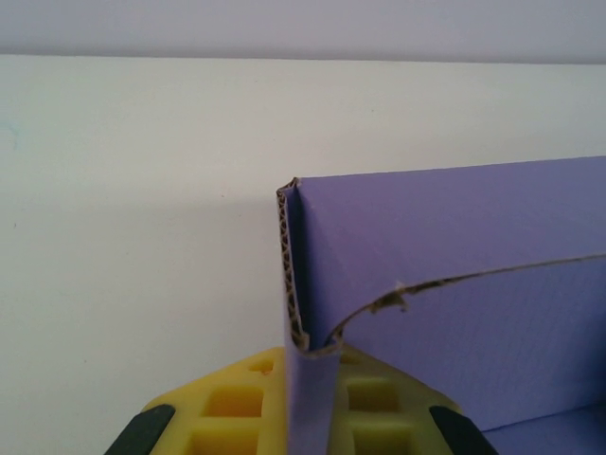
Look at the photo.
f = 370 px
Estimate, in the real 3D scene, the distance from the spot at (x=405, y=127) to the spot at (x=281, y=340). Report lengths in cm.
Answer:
25.8 centimetres.
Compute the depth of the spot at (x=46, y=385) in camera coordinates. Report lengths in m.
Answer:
0.198 metres.
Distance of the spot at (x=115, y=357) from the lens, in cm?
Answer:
21.0 centimetres.
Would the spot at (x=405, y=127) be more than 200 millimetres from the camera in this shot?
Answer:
Yep.
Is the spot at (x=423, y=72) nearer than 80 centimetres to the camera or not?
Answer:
Yep.
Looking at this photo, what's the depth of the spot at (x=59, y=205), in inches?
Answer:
10.8 inches.
